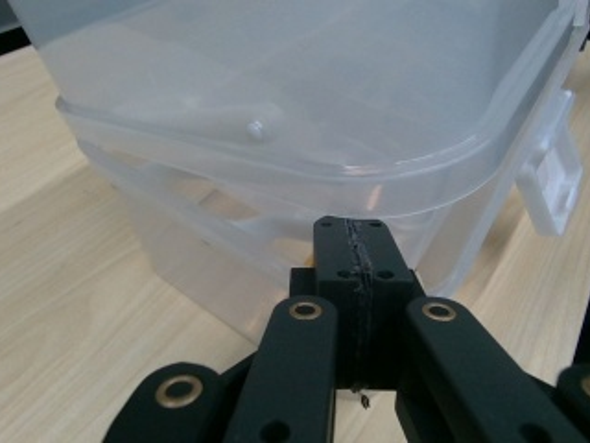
In this photo, of the surface at [356, 408] and the surface at [568, 222], the more distant one is the surface at [568, 222].
The distance between the lens and the surface at [69, 364] is 0.220 metres.
A string stretched from the surface at [356, 408] to the surface at [295, 327] would measure 0.161 metres.
For the surface at [78, 359] versus the surface at [356, 342], closer to the camera is the surface at [356, 342].
Between the surface at [102, 323] and the surface at [69, 364], the distance is 0.026 metres.
The surface at [295, 327] is at a depth of 0.068 metres.
The surface at [78, 359] lies at a distance from the surface at [568, 222] of about 0.337 metres.
